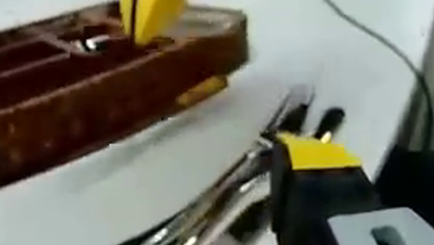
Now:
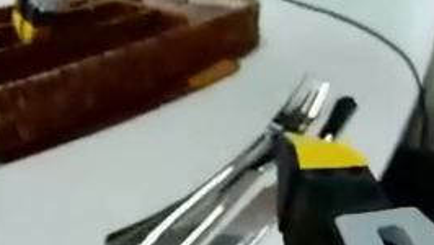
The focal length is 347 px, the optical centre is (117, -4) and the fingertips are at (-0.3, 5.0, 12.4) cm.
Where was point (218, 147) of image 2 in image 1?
[207, 164]
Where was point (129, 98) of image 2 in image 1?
[118, 121]
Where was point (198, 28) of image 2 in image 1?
[186, 47]
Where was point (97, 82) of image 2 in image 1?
[85, 106]
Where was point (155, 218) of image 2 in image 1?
[144, 236]
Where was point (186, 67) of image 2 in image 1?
[174, 87]
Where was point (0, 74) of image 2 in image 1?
out of view
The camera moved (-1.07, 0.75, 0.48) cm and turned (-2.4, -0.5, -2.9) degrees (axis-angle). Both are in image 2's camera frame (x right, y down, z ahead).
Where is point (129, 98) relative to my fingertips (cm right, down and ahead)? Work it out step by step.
Same point in image 1: (118, 121)
Lens distortion: small
With the camera's turn undone = (118, 121) rotated by (2.4, 0.5, 2.9) degrees = (115, 105)
Shift in x = 115 - 129 = -14 px
Pixels from centre = 115 - 117 = -2 px
Depth = (focal length · move right - pixels from centre · move ahead) / shift = (347 · (-1.07) - (-2) · 0.48) / (-14) = (-371.29 - (-0.96)) / (-14) = -370.33 / (-14) = 26.5 cm
Right of the camera ≈ 1.0 cm
Down from the camera ≈ 8.0 cm
From the fingertips = (right, down, depth) - fingertips = (1.0, 8.0, 26.5) - (-0.3, 5.0, 12.4) = (1.3, 3.0, 14.1) cm
Would closing now pinch that exact spot? no
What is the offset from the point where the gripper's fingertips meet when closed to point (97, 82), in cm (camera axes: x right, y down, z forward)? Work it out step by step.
Same point in image 1: (85, 106)
Lens distortion: small
With the camera's turn undone = (85, 106) rotated by (2.4, 0.5, 2.9) degrees = (83, 88)
Shift in x = 83 - 97 = -14 px
Pixels from centre = 83 - 117 = -34 px
Depth = (focal length · move right - pixels from centre · move ahead) / shift = (347 · (-1.07) - (-34) · 0.48) / (-14) = (-371.29 - (-16.32)) / (-14) = -354.97 / (-14) = 25.4 cm
Right of the camera = (x - centre x) · depth / focal length = (97 - 117) · 25.4 / 347 = -1.5 cm
Down from the camera = (y - centre y) · depth / focal length = (82 - (-4)) · 25.4 / 347 = 6.3 cm
From the fingertips = (right, down, depth) - fingertips = (-1.5, 6.3, 25.4) - (-0.3, 5.0, 12.4) = (-1.2, 1.3, 13.0) cm
Would closing now pinch that exact spot? no
